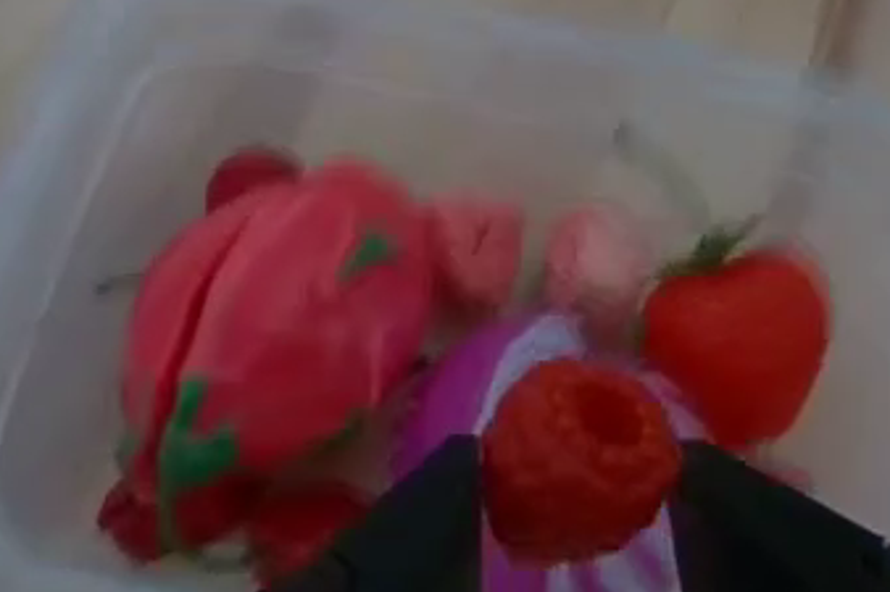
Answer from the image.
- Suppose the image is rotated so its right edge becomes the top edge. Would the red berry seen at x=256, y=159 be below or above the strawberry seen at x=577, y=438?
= below
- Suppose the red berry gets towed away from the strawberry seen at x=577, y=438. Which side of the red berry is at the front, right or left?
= left
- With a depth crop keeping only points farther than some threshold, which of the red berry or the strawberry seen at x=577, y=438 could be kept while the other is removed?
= the red berry
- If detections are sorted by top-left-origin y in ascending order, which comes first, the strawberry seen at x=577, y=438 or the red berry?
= the red berry
